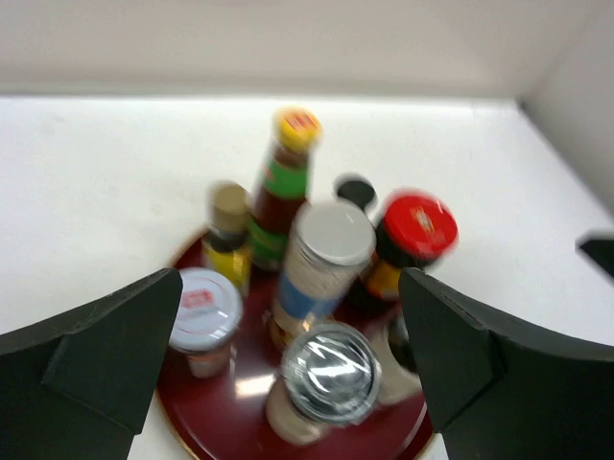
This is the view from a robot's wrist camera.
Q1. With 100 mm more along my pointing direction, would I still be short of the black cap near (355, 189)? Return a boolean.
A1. True

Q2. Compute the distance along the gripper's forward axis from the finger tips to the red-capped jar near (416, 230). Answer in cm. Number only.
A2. 11.7

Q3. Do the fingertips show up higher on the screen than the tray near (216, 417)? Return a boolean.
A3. True

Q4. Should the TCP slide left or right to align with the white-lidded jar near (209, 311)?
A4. left

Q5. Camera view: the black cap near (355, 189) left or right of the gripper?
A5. right

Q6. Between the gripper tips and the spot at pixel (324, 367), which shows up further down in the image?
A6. The spot at pixel (324, 367)

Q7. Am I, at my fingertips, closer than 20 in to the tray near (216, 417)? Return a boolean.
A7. True

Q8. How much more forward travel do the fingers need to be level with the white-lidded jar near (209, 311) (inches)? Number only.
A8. 2.0

